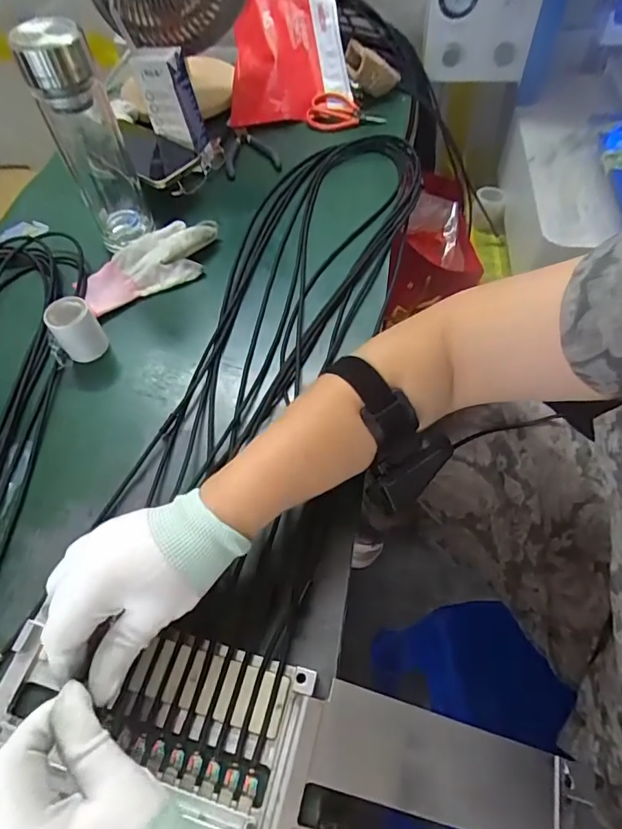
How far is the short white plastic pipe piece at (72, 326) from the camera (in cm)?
46.9
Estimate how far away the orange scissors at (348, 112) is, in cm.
68.8
